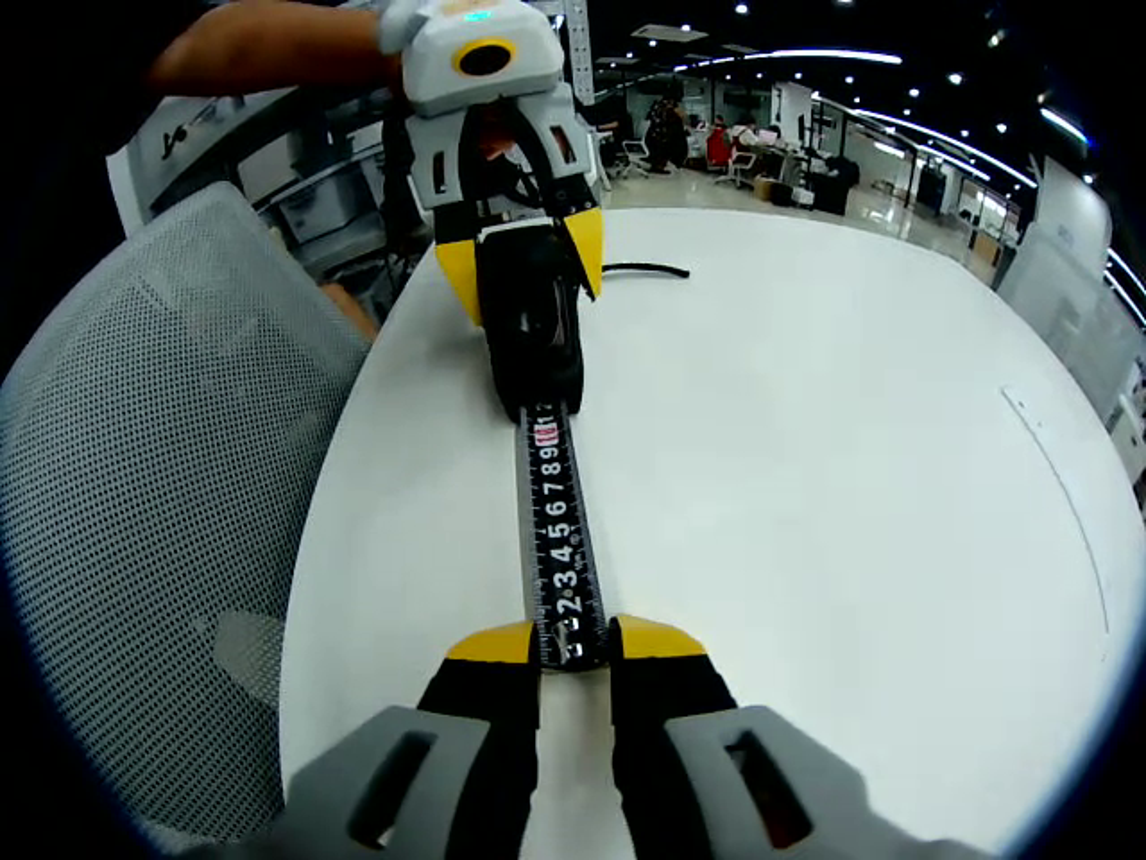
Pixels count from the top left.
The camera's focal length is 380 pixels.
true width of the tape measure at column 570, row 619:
24 millimeters
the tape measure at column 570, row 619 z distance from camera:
117 millimeters
